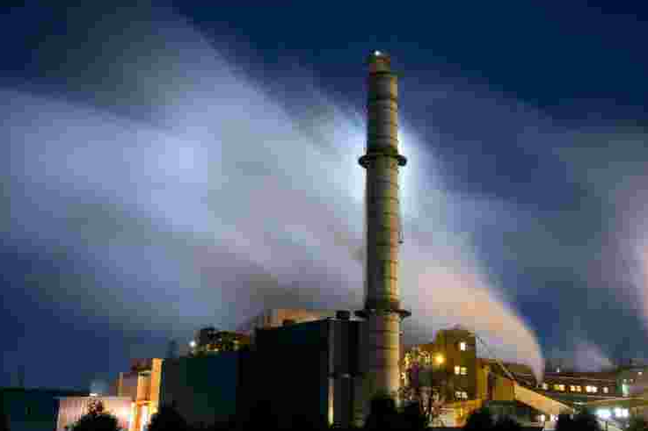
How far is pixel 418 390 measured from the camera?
74.3 metres

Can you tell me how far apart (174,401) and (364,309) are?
3446 cm

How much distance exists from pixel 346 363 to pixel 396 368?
4818 millimetres

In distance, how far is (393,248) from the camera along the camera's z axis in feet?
220

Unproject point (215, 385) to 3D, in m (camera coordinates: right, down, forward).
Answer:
(-11.52, 18.19, 75.04)

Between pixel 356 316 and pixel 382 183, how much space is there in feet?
43.0

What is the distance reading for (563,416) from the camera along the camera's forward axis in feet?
119

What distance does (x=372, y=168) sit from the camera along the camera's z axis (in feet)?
226

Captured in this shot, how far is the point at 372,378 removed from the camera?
63343 millimetres

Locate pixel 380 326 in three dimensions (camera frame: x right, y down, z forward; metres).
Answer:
(5.19, 10.20, 64.72)

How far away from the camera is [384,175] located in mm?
68254

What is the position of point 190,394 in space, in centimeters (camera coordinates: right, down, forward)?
(-1502, 2018, 7916)

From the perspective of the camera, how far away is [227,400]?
72.5 meters

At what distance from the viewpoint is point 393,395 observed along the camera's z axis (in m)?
60.9

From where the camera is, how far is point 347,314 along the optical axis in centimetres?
6828

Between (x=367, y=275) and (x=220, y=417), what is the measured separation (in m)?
21.5

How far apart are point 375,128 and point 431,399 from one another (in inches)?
1109

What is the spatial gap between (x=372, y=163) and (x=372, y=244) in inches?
317
